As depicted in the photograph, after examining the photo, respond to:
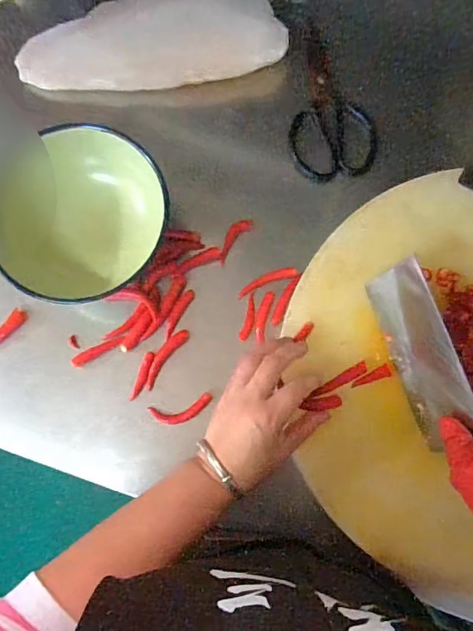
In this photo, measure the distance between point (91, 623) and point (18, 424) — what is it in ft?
1.104

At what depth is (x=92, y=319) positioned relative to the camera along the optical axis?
0.526 meters

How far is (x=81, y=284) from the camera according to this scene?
0.509m

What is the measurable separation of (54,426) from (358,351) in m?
0.338

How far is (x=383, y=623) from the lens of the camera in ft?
0.702

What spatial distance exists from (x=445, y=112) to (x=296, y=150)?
0.564 feet

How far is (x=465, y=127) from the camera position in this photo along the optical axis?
52.3 centimetres

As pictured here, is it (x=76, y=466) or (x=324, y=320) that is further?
(x=76, y=466)

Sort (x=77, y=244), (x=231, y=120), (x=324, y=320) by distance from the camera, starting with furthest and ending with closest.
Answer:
(x=231, y=120), (x=77, y=244), (x=324, y=320)

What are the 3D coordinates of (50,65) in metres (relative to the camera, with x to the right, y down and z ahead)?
(-0.215, -0.289, 0.578)

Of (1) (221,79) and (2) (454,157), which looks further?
(1) (221,79)

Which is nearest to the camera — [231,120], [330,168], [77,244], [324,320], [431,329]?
[431,329]

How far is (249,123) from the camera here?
0.605 m

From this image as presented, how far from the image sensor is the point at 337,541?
0.392 meters

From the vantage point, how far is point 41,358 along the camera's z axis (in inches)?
20.58

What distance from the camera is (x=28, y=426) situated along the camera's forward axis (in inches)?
20.13

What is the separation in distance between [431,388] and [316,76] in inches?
15.53

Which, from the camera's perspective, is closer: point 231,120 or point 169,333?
point 169,333

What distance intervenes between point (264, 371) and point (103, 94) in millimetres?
401

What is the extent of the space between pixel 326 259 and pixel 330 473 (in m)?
0.208

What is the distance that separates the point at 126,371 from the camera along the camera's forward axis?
0.513 m

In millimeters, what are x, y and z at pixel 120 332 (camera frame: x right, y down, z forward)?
(-128, 20, 521)

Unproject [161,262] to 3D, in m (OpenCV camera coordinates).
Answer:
(-0.084, -0.057, 0.531)
